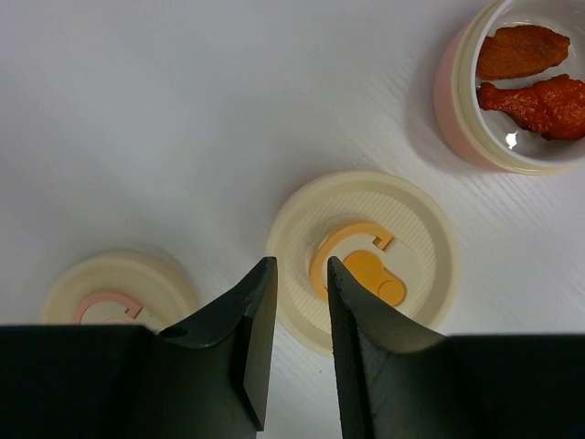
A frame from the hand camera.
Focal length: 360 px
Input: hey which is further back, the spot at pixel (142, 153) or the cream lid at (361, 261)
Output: The spot at pixel (142, 153)
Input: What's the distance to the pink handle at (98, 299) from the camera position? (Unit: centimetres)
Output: 25.8 cm
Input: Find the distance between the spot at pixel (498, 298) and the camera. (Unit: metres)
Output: 0.279 m
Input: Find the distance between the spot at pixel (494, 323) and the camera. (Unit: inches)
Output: 11.1 in
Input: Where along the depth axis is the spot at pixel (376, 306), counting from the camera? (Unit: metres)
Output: 0.092 m
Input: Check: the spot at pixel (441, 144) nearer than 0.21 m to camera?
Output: Nope
